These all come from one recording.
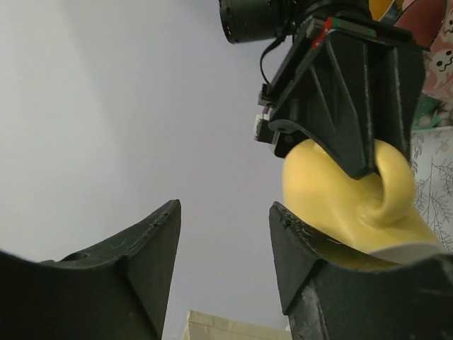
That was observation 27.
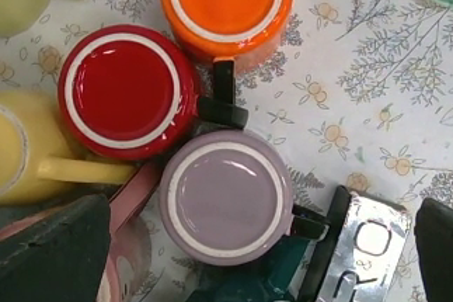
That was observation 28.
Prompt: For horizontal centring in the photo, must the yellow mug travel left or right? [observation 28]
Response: right

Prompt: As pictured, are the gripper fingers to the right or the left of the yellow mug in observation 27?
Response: left

